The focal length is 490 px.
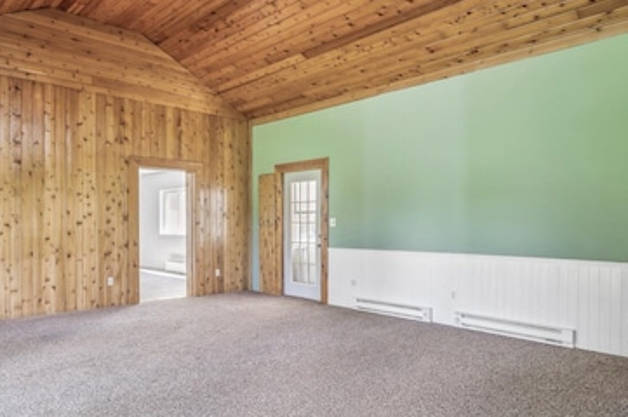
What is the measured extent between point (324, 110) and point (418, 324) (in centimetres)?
320

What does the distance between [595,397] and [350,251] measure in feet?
11.8

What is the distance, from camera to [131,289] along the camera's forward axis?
21.4 ft

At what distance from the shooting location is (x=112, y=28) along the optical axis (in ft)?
21.0

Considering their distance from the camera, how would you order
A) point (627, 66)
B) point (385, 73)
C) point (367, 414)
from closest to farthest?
point (367, 414) < point (627, 66) < point (385, 73)

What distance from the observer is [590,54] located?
4549 millimetres

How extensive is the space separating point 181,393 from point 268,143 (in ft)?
16.4

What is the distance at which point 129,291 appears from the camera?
6500mm

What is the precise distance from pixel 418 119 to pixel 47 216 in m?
4.55

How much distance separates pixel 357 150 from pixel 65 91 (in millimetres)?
3702

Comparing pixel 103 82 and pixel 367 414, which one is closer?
pixel 367 414

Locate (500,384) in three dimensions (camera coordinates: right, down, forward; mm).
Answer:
(1308, 1247, 3471)

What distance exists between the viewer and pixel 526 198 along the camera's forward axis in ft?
16.1

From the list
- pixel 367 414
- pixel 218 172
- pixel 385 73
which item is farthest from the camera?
pixel 218 172

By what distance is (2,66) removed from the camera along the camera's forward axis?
5.54m

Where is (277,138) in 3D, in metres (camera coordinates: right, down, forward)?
(-0.57, -1.07, 7.58)

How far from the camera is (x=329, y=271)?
6743 millimetres

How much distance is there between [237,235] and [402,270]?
2994mm

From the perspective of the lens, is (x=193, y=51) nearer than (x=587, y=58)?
No

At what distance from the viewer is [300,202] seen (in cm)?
732

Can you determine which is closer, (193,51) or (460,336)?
(460,336)

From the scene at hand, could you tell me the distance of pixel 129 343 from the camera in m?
4.55

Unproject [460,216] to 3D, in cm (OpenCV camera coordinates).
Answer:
(159, 9, 541)
